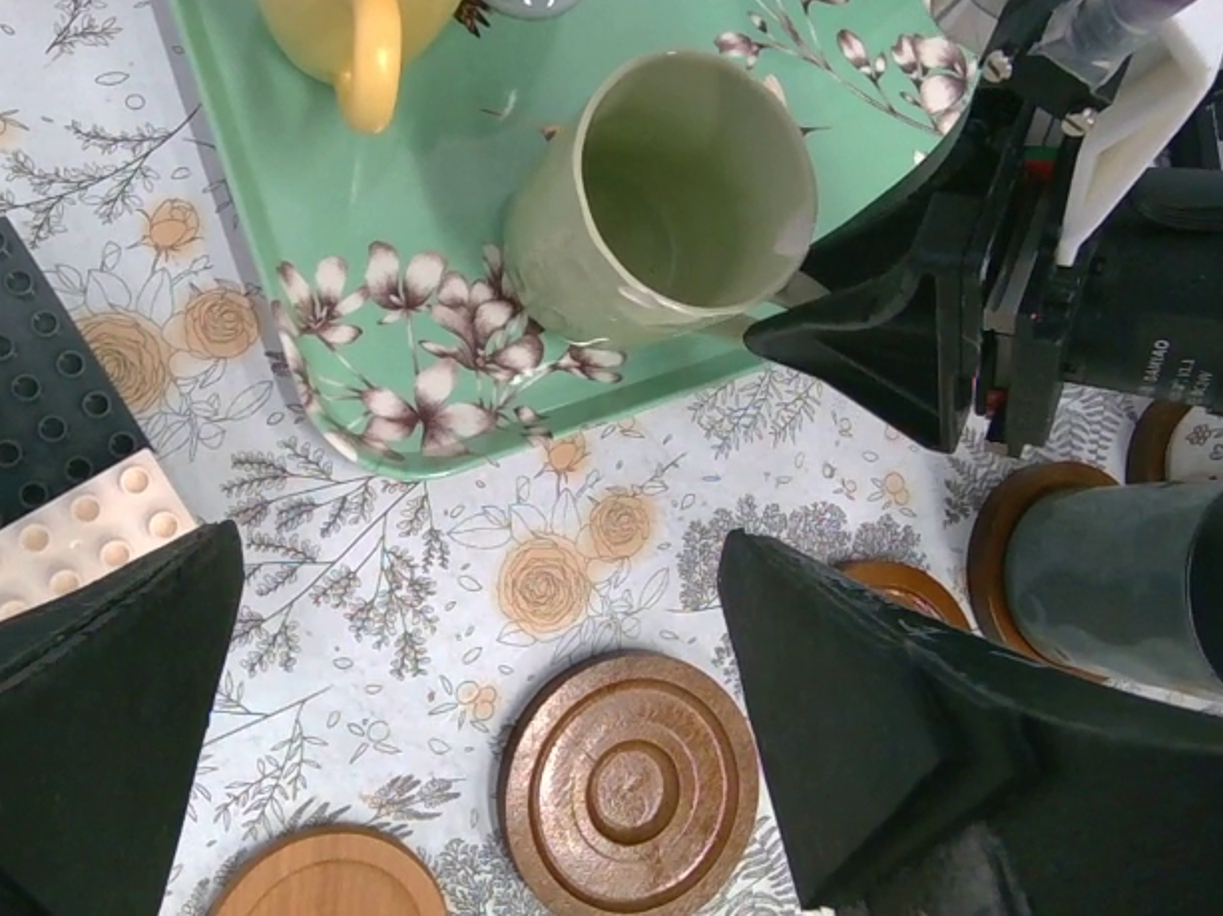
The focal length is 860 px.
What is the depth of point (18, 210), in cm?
29.9
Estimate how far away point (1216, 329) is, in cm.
19.6
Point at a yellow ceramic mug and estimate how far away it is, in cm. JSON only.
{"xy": [351, 10], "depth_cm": 25.5}
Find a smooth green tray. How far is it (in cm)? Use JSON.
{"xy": [423, 367], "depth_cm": 33.4}
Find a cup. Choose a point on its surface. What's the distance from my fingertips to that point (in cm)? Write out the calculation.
Where the fingertips would meet: pixel (481, 555), depth ≈ 14.9 cm
Cup: pixel (1168, 576), depth ≈ 32.5 cm
Ahead = object depth - fingertip depth = 32.5 - 14.9 = 17.6 cm
Right of the fingertips ≈ 26.1 cm
Down from the fingertips ≈ 3.1 cm
Straight-line distance = √(ahead² + right² + down²) = √(17.6² + 26.1² + 3.1²) = 31.6 cm
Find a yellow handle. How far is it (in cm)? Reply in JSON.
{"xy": [369, 80], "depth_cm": 24.2}
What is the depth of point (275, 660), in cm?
31.4
